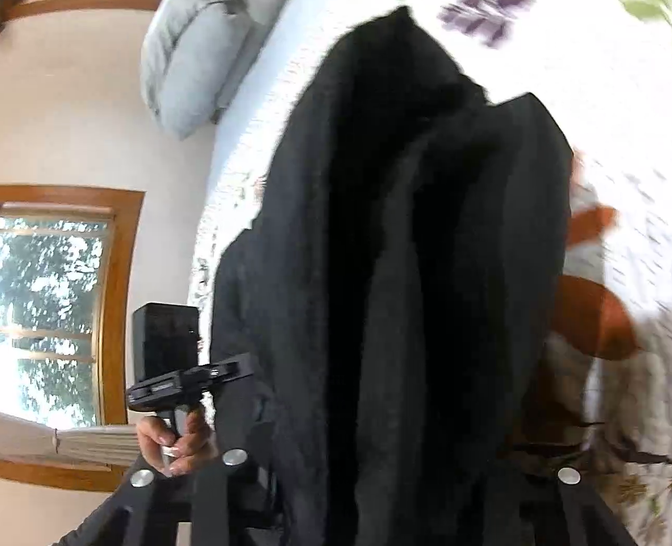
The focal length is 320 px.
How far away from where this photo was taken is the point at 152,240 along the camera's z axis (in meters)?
1.623

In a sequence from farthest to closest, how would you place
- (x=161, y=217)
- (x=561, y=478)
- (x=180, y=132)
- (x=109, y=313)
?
(x=161, y=217)
(x=109, y=313)
(x=180, y=132)
(x=561, y=478)

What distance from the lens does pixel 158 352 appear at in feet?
0.947

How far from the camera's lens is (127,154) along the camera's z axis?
63.49 inches

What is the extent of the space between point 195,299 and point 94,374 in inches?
40.57

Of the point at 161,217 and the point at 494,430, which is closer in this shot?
the point at 494,430

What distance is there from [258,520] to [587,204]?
0.527 ft

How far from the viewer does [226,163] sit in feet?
3.136

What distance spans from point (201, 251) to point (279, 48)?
70.5 centimetres

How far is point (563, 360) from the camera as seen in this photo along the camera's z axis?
0.099 meters

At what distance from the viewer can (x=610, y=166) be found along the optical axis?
0.088 meters

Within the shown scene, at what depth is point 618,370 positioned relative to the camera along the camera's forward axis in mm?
79

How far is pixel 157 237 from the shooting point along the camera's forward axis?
1641mm

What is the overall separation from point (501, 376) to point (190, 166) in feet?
7.007

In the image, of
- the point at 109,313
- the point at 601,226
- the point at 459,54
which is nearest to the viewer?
the point at 601,226

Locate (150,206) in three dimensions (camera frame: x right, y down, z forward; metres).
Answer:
(-1.104, -0.422, 1.647)

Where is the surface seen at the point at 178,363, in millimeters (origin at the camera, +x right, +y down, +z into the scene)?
(-172, 92, 306)

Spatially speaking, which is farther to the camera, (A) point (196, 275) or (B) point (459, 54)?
(A) point (196, 275)

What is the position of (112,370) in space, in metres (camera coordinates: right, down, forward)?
(-1.215, 0.477, 1.350)

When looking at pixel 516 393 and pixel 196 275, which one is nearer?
pixel 516 393

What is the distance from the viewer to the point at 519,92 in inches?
5.06

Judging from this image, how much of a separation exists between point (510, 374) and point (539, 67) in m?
0.156

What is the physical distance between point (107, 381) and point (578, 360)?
1883 millimetres
